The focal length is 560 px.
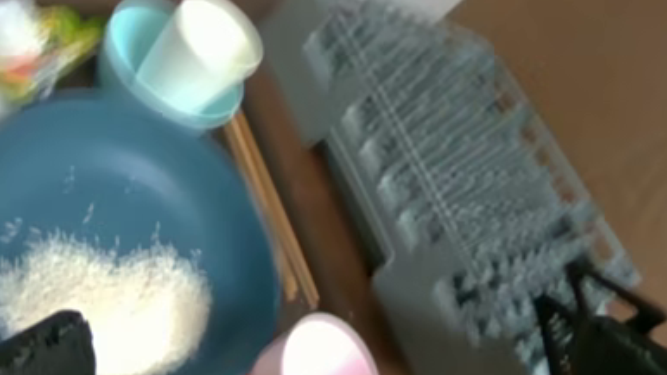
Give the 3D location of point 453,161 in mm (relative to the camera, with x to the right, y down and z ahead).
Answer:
(152, -34, 713)

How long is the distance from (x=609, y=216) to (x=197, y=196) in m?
0.737

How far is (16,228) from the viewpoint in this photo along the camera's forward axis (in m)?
0.327

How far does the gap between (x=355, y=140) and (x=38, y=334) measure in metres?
0.483

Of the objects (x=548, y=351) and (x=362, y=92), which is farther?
(x=362, y=92)

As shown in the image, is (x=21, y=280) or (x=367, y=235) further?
(x=367, y=235)

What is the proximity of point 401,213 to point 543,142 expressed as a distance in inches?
19.73

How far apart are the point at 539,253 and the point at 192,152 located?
21.10 inches

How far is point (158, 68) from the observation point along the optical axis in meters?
0.418

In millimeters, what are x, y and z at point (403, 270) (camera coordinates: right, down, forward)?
(65, 76, 529)

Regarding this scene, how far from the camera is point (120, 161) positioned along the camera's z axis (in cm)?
39.3

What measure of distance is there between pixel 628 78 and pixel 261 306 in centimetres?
77.1

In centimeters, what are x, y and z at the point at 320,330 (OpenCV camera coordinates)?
(-0.8, 8.6, 34.7)

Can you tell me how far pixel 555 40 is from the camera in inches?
37.75

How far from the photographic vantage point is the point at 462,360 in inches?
19.69

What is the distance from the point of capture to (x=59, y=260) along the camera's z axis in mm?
335

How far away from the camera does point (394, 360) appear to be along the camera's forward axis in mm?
518

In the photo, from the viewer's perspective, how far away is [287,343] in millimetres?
322

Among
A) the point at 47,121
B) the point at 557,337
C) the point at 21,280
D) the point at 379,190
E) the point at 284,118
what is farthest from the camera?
the point at 284,118

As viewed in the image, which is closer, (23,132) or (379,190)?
(23,132)

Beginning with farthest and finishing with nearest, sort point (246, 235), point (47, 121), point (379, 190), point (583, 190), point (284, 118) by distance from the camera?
point (583, 190), point (284, 118), point (379, 190), point (246, 235), point (47, 121)

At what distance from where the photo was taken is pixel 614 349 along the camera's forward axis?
3.46 inches

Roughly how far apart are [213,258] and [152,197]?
62 millimetres
